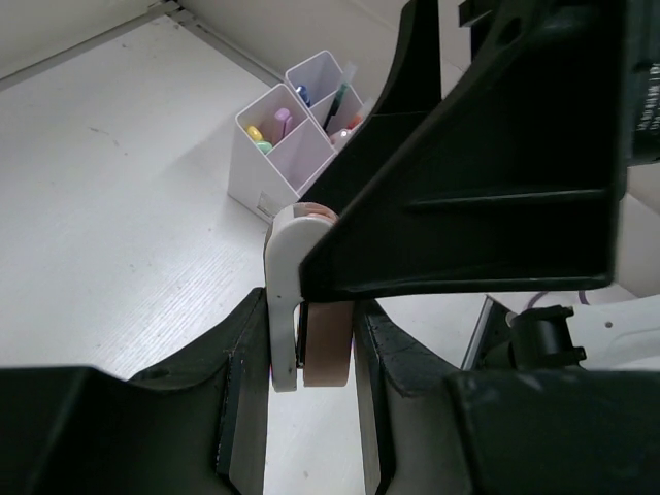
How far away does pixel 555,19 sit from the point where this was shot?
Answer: 88mm.
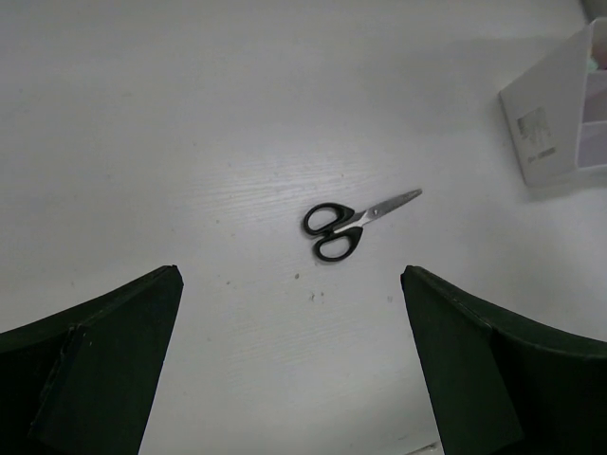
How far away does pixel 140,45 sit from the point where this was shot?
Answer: 385mm.
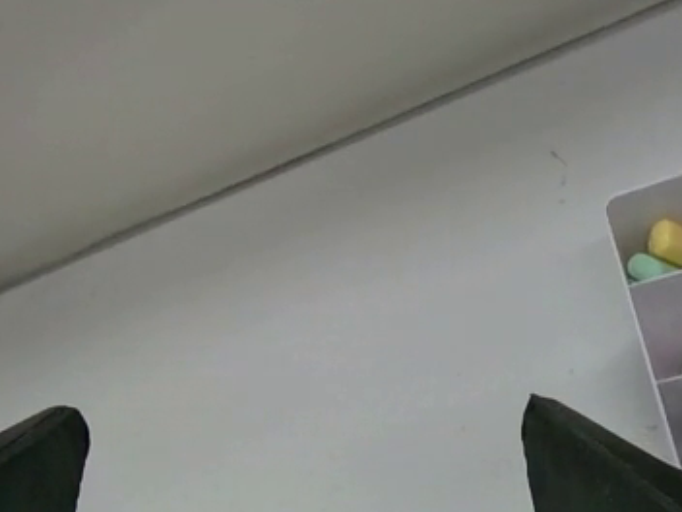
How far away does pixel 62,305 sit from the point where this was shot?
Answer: 909mm.
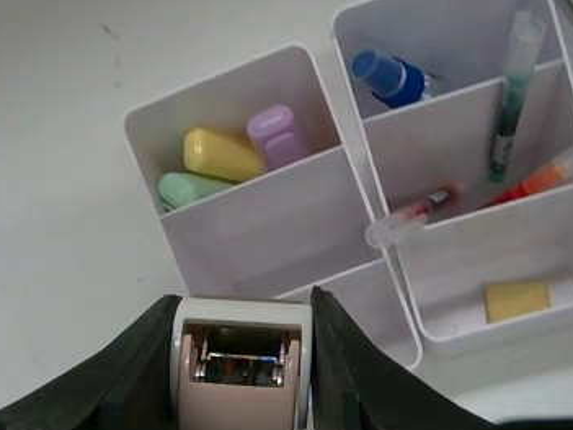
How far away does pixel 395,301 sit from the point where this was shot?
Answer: 308mm.
